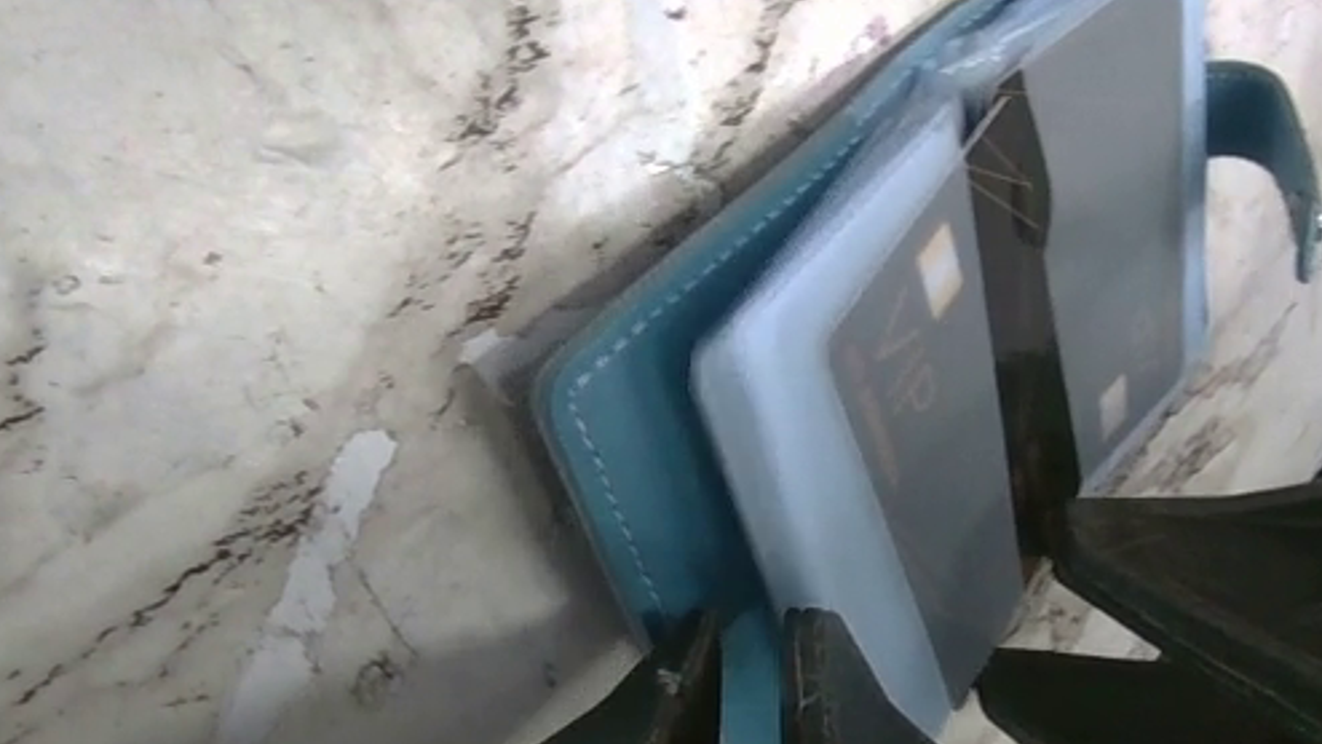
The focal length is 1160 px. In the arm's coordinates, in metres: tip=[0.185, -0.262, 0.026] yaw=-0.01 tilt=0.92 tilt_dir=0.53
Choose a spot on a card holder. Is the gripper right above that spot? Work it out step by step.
Card holder: at (611, 400)
Spot straight below the gripper: (661, 587)
Error right in the image ≈ -0.013 m
Error up in the image ≈ 0.034 m
Image right, in the arm's axes = (cos(yaw), sin(yaw)) = (cos(-0.01), sin(-0.01)) = (1.000, -0.010)
Image up, in the arm's axes = (-sin(yaw), cos(yaw)) = (0.010, 1.000)
Move = error right * image right + error up * image up = -0.013 * (1.000, -0.010) + 0.034 * (0.010, 1.000) = (-0.013, 0.034) m
Target = tip + move = (0.185, -0.262) + (-0.013, 0.034) = (0.172, -0.228) m
Length of the move = sqrt((-0.013)^2 + 0.034^2) = 0.036 m
Lined up (within 0.02 m)? 0.036 >= 0.02, so no
